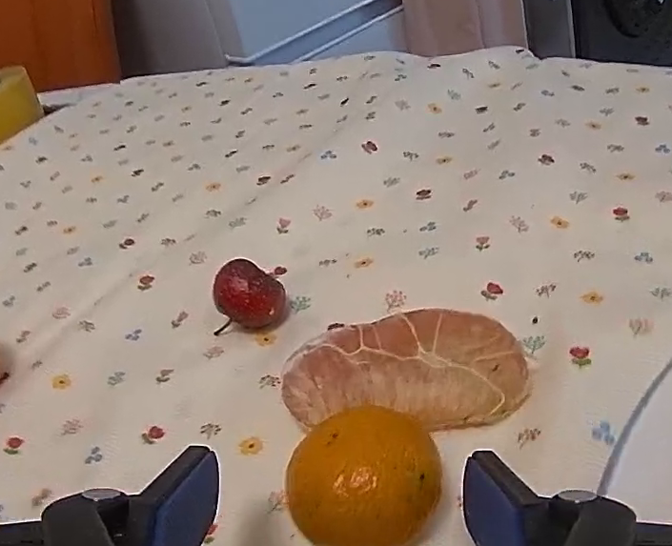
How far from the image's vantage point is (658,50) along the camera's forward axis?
1.753 m

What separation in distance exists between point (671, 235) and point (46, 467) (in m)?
0.240

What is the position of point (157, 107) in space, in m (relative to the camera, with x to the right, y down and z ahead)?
(-0.120, -0.112, 0.462)

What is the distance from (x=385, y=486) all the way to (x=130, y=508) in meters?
0.076

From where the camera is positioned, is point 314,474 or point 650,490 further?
point 314,474

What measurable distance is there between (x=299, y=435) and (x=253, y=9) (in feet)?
2.735

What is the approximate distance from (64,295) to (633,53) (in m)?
1.723

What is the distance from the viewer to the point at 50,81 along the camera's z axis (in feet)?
3.368

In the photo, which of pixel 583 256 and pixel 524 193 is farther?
pixel 524 193

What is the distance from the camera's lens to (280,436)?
0.213 meters

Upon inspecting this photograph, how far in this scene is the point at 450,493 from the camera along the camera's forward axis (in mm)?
184

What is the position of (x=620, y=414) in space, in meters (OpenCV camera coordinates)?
(0.080, 0.040, 0.187)

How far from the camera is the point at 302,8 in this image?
3.248ft

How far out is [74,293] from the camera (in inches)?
11.76

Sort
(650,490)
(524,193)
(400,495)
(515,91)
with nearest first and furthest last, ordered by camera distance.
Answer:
(650,490), (400,495), (524,193), (515,91)

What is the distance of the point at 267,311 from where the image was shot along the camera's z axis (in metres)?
0.248

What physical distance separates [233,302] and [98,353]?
60 mm

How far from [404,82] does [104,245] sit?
0.179 metres

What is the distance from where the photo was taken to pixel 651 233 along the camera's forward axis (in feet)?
0.827

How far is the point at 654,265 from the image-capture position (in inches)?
9.30

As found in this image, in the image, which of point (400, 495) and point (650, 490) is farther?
point (400, 495)

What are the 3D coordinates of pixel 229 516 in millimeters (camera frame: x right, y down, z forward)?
(-31, 69, 193)

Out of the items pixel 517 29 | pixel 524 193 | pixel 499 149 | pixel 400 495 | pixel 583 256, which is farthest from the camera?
pixel 517 29
